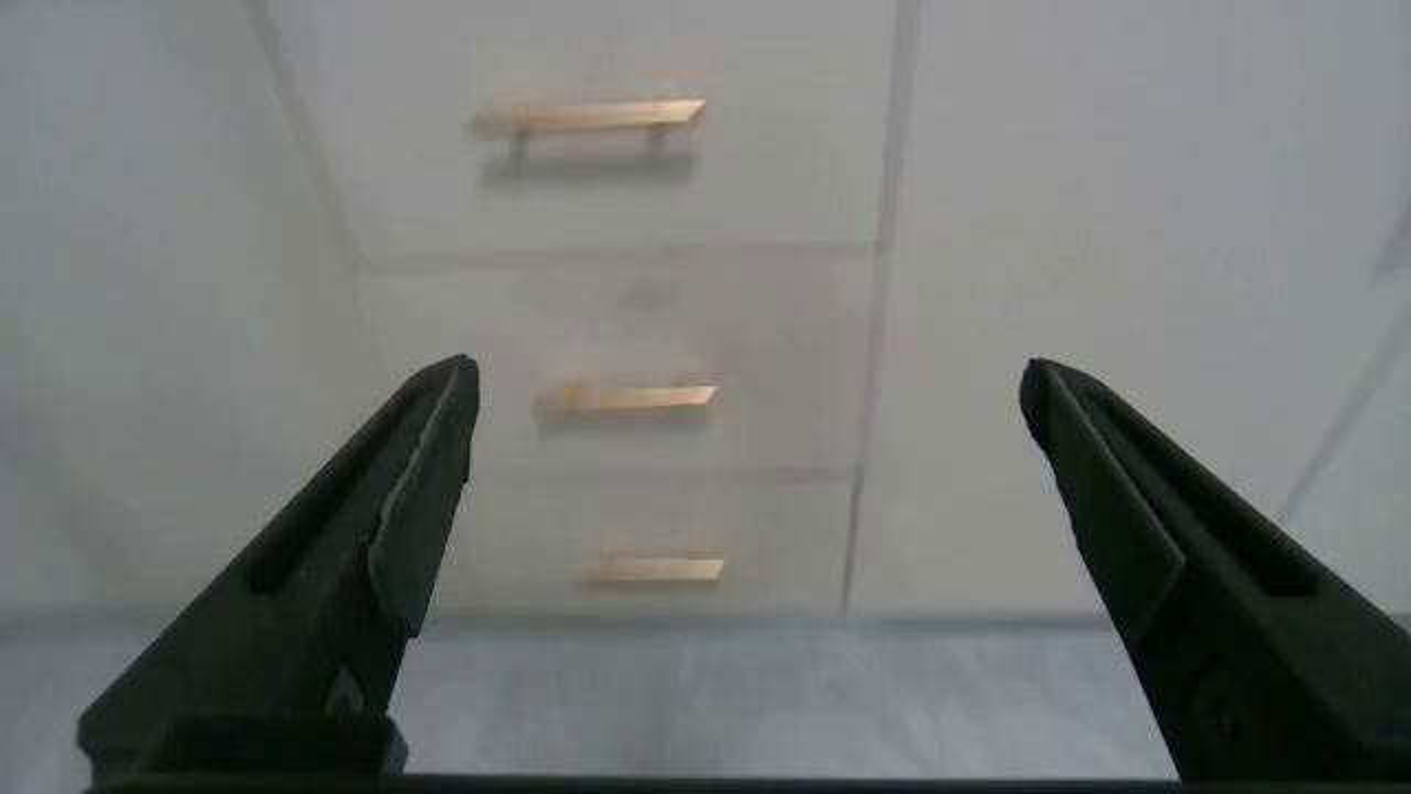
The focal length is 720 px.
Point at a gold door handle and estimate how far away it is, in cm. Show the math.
Position in the image: (508, 120)
Edge pixels: (472, 122), (697, 115)
Span in the image = √((697 − 472)² + (122 − 115)²) = 225 px
Physical span ≈ 15.0 cm
Depth = focal length × physical span / span in the image = 720 × 15.0 / 225 = 48.0 cm
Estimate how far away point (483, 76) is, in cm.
46.1
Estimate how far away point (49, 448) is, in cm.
71.8
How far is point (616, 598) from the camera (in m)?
0.868
